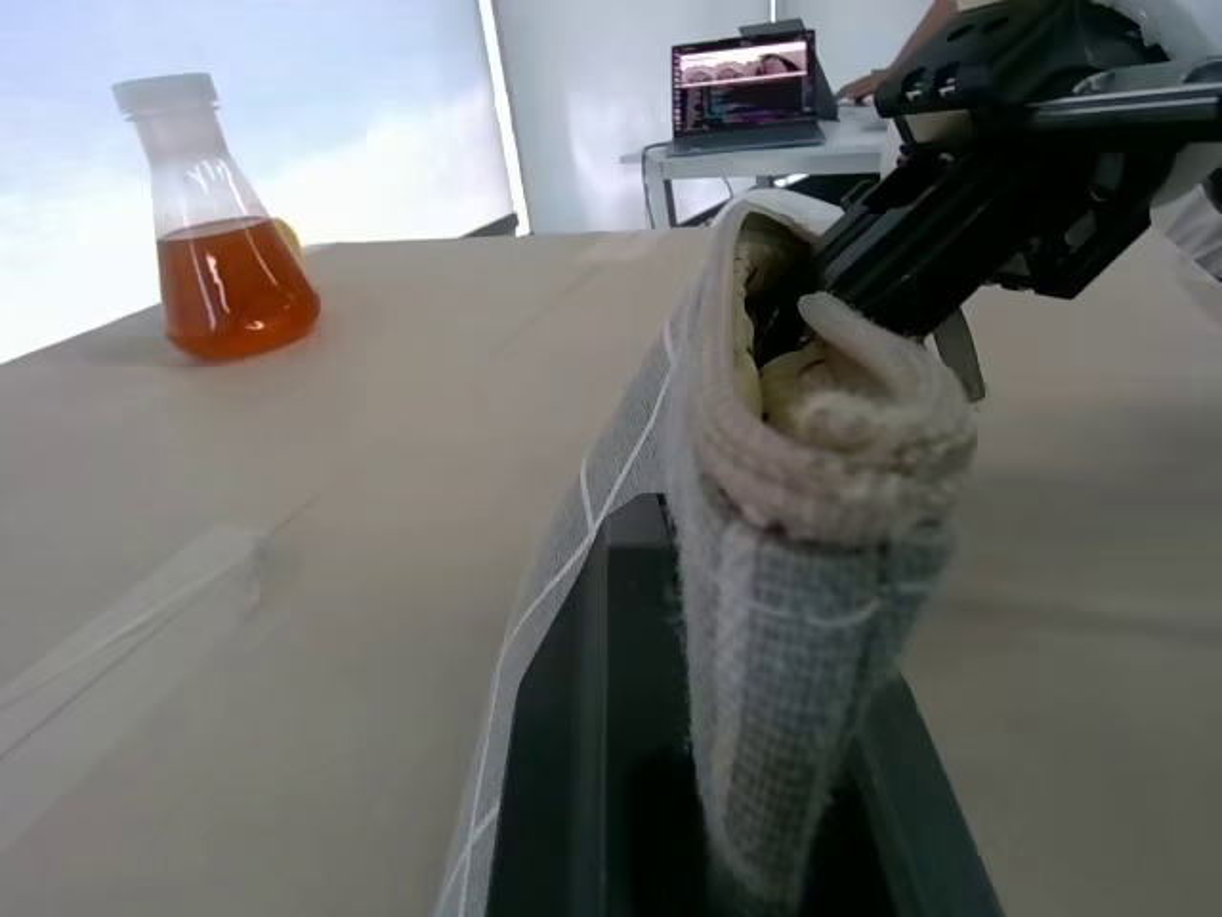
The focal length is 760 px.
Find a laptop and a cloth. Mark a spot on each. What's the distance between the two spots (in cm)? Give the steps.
Laptop: pixel (745, 94), depth ≈ 133.0 cm
Cloth: pixel (808, 639), depth ≈ 5.7 cm
Offset in the image plane ≈ 70.0 cm
Depth offset = 133.0 - 5.7 = 127.3 cm
Distance = sqrt(offset in the image plane^2 + depth offset^2) = sqrt(70.0^2 + 127.3^2) = 145.3 cm
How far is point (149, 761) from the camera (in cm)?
20.4
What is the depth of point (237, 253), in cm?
48.2
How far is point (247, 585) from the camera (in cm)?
27.0
